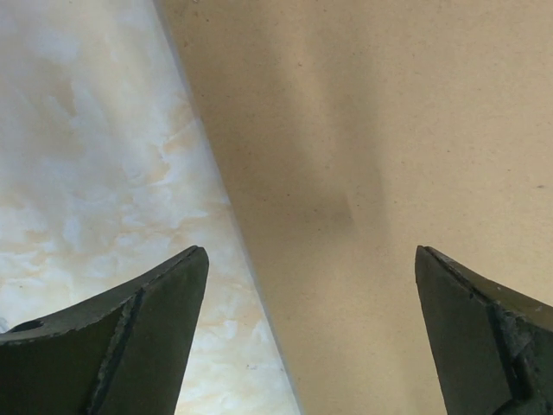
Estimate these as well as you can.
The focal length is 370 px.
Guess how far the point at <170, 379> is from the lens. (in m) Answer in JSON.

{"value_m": 0.116}

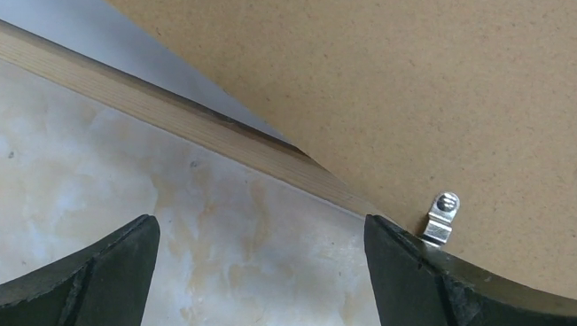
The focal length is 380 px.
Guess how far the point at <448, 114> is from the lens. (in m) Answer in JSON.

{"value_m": 0.127}

